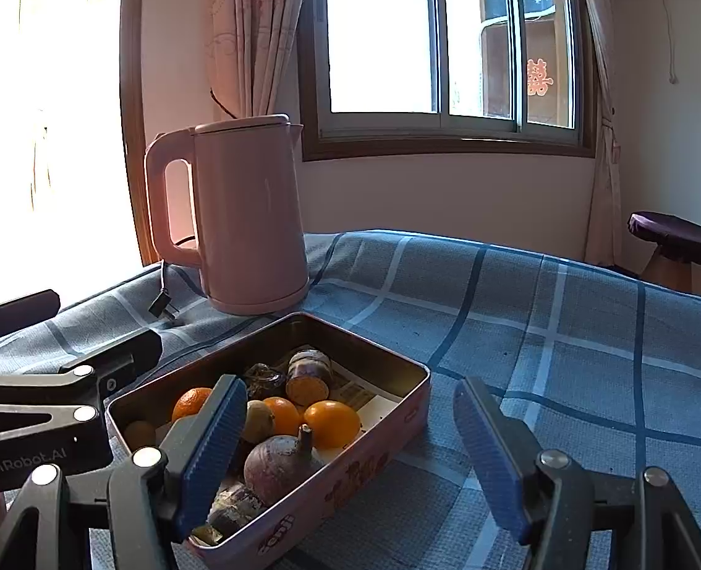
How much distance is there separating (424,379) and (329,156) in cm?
106.6

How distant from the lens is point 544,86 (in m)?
1.701

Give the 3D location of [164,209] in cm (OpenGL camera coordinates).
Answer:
(-21.9, 8.9, -40.4)

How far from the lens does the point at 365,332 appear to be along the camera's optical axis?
1.314 feet

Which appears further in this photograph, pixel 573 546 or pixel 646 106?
pixel 646 106

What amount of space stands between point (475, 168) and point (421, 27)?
641 mm

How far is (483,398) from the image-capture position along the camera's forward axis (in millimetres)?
102

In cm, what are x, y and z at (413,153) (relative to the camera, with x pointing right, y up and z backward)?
(23.3, 48.4, -133.4)

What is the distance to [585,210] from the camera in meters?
2.011

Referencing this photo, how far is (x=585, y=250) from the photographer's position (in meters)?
2.148

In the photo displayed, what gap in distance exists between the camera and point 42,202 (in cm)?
87.0

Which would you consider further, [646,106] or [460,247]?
[646,106]

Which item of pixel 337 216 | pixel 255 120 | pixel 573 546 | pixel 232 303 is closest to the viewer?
pixel 573 546

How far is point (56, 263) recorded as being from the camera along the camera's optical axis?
0.958 meters

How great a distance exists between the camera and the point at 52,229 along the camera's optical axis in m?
0.916

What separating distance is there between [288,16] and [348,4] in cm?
39.4

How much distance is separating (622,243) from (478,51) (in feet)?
5.019

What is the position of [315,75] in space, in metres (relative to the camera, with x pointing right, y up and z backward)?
(-0.110, 0.663, -1.072)

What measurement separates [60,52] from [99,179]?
1.455ft

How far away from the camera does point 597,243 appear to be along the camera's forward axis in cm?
202.6

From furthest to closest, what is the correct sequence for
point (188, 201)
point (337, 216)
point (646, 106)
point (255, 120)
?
1. point (646, 106)
2. point (337, 216)
3. point (188, 201)
4. point (255, 120)

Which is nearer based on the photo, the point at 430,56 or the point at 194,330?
the point at 194,330

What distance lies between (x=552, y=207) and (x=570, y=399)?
1874 mm
